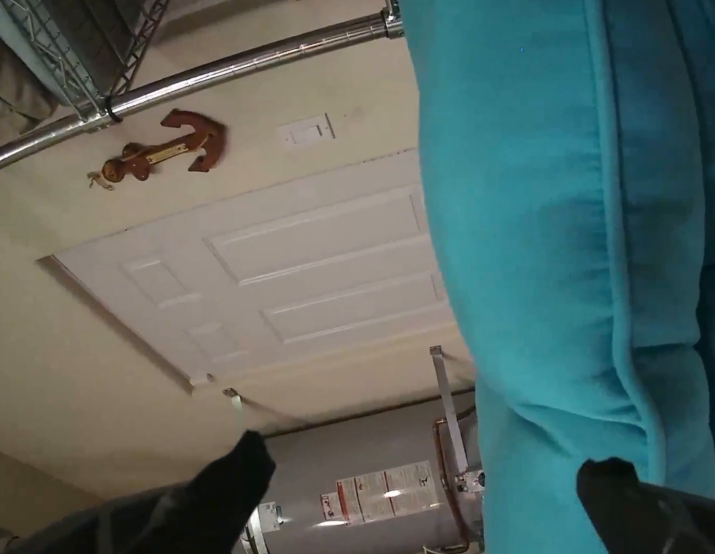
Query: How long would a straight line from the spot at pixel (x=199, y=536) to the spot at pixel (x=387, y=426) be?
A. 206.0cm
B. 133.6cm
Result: A. 206.0cm
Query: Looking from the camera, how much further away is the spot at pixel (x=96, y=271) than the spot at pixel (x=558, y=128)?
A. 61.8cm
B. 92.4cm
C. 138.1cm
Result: C. 138.1cm
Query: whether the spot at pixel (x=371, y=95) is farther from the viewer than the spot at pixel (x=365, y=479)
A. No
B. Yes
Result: A. No
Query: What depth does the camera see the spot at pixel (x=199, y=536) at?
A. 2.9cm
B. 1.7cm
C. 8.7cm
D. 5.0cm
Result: C. 8.7cm
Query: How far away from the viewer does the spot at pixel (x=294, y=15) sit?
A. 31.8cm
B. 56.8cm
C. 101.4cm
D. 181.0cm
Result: C. 101.4cm
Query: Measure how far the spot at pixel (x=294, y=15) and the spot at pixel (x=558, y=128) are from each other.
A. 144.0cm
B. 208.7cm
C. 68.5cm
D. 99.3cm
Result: D. 99.3cm
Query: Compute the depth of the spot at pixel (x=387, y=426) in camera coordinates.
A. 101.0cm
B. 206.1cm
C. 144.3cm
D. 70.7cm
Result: B. 206.1cm
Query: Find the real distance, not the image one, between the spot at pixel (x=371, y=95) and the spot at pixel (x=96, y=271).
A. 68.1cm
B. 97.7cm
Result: B. 97.7cm
